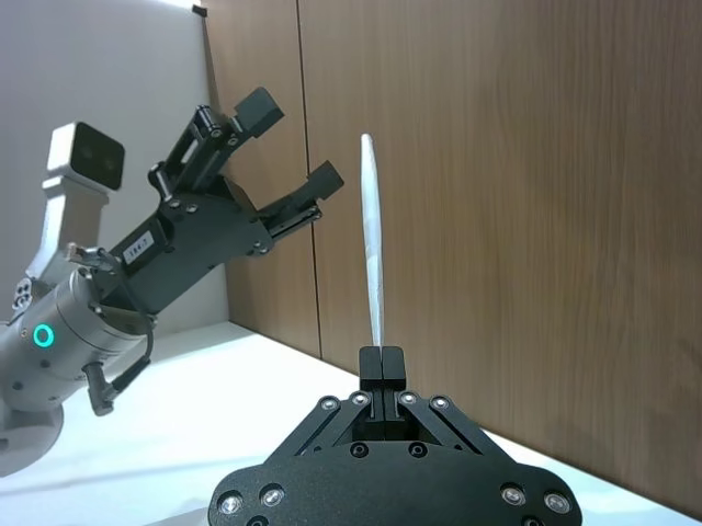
- Need depth of the point at (544, 76) from the camera. Report lengths in centimeters. A rough figure will do. Return JSON.
- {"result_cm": 37}
- Is the point at (158, 72) or is the point at (353, 308) the farther one from the camera? Return JSON.
- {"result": "point at (158, 72)"}
- I need the actual distance from the point at (656, 32) to the point at (353, 308), not the on-screen one. Report lengths in centimeters. A rough figure will do. Return JSON.
- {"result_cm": 45}
